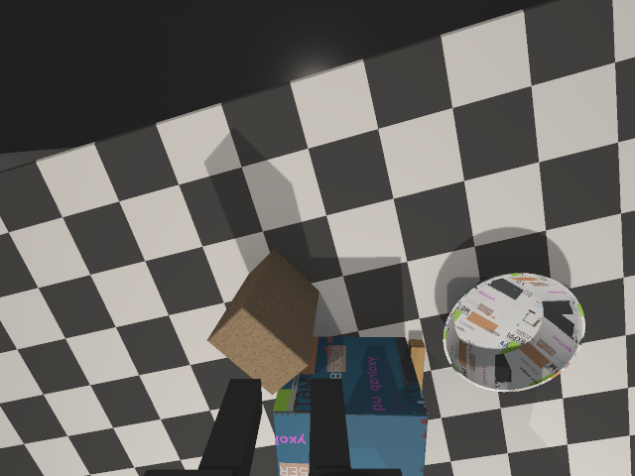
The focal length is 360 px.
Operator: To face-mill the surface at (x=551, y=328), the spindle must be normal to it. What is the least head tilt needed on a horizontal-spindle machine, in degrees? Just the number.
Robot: 29
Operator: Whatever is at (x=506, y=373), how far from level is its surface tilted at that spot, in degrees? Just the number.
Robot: 62
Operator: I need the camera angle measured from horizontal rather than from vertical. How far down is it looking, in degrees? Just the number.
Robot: 72
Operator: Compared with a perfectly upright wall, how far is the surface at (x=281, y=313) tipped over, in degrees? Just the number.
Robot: 0
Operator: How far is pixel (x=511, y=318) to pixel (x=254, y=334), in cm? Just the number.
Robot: 23.3
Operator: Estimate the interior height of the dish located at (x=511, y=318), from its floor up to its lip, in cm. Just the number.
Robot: 2.9
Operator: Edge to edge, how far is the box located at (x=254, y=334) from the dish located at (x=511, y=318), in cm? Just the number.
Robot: 10.5
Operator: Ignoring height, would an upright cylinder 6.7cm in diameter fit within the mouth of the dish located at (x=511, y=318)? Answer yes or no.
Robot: yes
